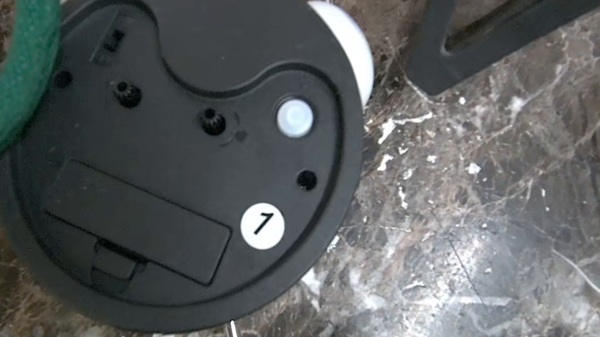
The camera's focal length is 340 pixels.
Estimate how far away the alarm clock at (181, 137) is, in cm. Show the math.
Real size ≈ 10.2 cm
Edge pixels: (52, 80), (346, 210)
Size in the image = √((346 - 52)² + (210 - 80)²) = 321 px
Distance from the camera = focal length · real size / size in the image = 340 · 10.2 / 321 = 10.8 cm
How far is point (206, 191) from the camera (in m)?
0.10
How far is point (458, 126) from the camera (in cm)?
16.7
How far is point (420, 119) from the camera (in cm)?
16.7
